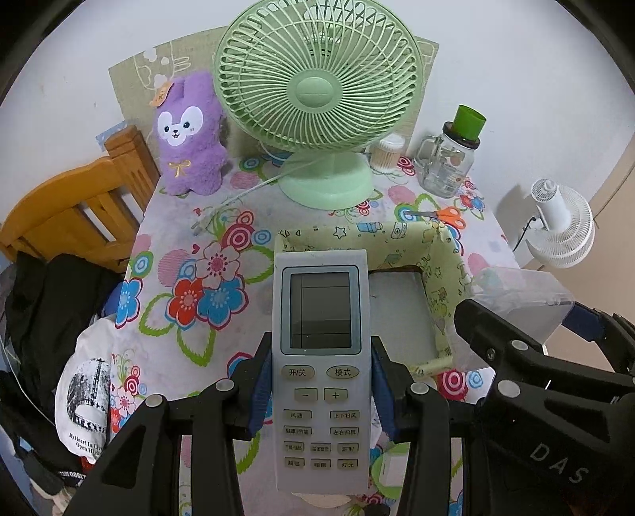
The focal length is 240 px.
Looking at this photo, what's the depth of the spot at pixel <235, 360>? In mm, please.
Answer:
Around 266 mm
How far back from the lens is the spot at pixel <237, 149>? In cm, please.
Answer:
Around 42.8 cm
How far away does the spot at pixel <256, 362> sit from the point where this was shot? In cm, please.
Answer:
Around 9.2 cm
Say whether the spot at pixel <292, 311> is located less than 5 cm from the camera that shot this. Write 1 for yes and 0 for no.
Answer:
0
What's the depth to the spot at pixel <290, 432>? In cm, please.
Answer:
Around 9.2 cm
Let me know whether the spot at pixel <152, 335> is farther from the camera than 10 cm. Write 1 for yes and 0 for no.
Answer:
1
